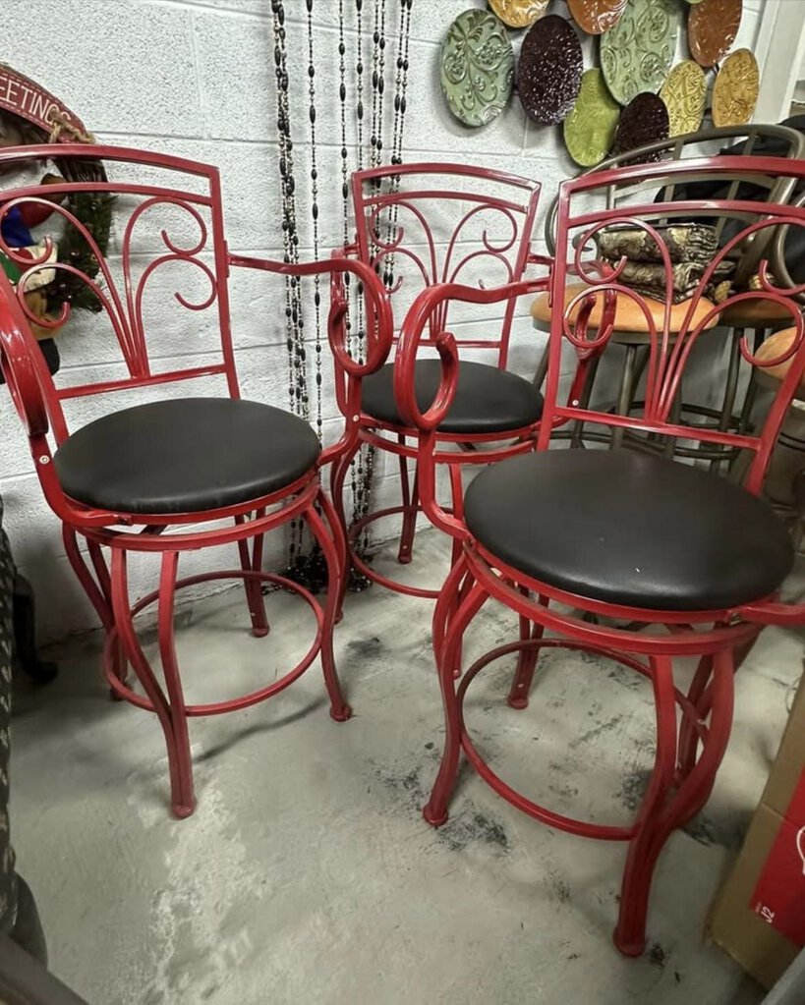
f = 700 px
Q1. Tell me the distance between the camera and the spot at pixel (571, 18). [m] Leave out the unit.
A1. 1.53

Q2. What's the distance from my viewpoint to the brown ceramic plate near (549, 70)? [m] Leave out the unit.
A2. 1.52

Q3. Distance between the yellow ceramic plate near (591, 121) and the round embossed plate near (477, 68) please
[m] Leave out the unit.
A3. 0.37

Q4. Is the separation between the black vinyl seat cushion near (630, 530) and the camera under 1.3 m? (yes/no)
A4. yes

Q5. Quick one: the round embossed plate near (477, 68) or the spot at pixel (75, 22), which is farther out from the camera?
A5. round embossed plate near (477, 68)

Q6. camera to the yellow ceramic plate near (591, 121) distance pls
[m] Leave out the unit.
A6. 1.65

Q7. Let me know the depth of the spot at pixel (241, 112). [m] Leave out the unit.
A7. 1.25

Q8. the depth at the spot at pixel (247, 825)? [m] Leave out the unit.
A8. 1.07

